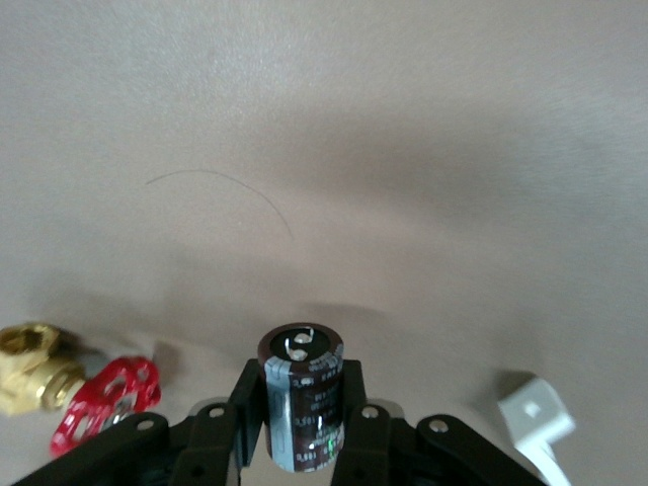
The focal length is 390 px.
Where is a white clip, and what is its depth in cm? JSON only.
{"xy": [539, 419], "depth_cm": 16.6}
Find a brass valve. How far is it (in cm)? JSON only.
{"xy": [38, 379], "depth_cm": 17.2}
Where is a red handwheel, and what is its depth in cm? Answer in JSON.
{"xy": [125, 389], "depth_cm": 16.5}
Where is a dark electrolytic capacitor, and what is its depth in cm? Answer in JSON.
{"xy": [300, 354], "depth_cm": 14.3}
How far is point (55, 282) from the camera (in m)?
0.18
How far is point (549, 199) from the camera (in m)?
0.15
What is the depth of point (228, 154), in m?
0.16
